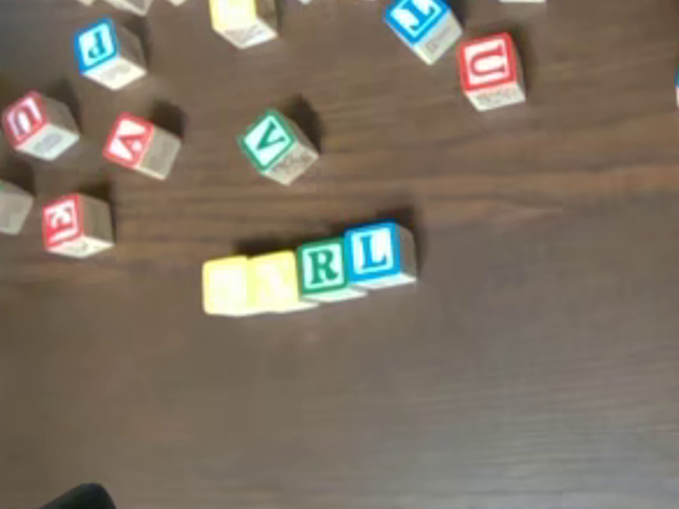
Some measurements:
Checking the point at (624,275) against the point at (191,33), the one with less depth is the point at (624,275).
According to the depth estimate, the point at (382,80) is 47.0 cm from the camera.
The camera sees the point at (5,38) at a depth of 61.1 cm.
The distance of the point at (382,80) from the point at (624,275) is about 19.1 cm.
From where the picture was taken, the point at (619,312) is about 38.6 cm away.
